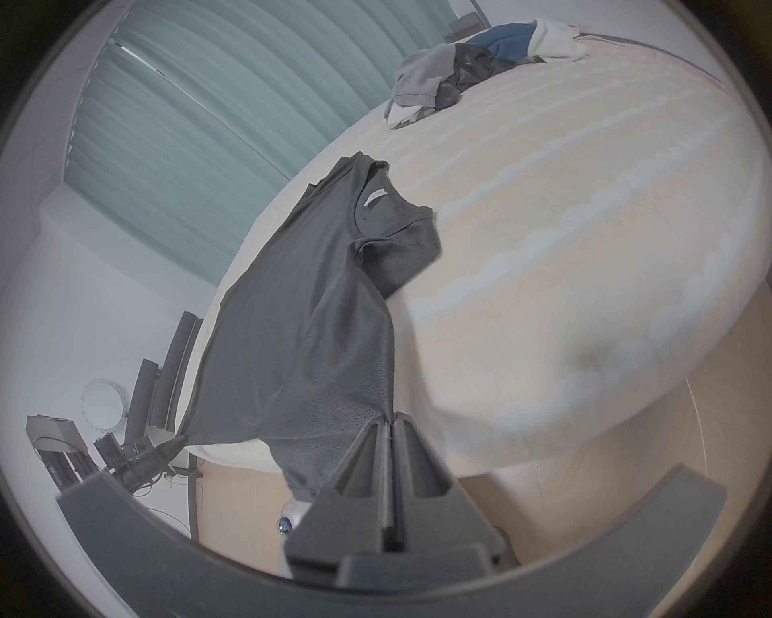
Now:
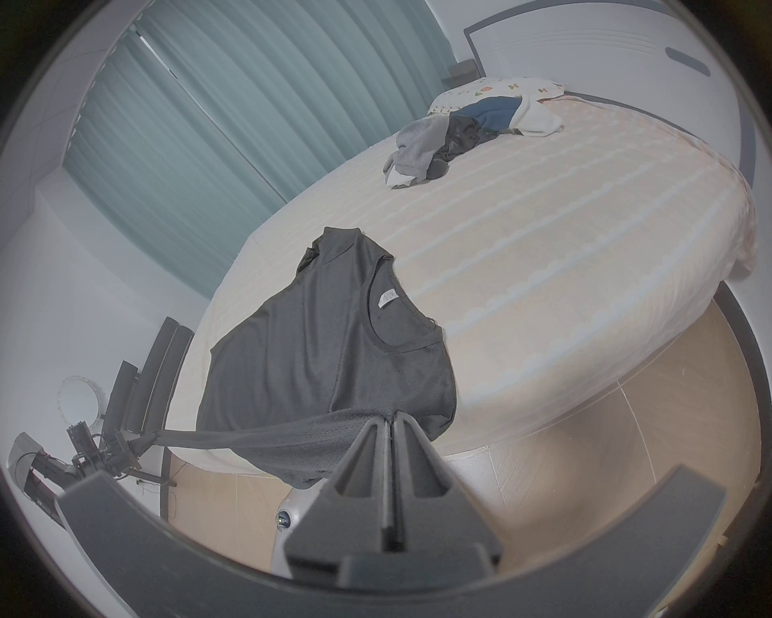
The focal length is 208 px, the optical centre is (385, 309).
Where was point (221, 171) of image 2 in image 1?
[221, 157]
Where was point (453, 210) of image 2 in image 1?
[475, 125]
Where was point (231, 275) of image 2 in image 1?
[235, 259]
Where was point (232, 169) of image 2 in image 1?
[231, 154]
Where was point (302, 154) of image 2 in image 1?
[302, 128]
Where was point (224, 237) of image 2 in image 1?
[232, 225]
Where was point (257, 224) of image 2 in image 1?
[263, 207]
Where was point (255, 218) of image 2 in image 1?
[261, 201]
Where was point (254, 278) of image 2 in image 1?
[250, 255]
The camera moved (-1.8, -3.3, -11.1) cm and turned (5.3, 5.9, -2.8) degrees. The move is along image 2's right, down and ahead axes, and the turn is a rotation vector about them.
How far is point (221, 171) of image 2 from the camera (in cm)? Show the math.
In image 1: (221, 157)
Lens distortion: too large to triangulate
Depth ≈ 119.6 cm
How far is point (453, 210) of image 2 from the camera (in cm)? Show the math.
In image 1: (475, 125)
Lens distortion: too large to triangulate
Depth ≈ 34.1 cm
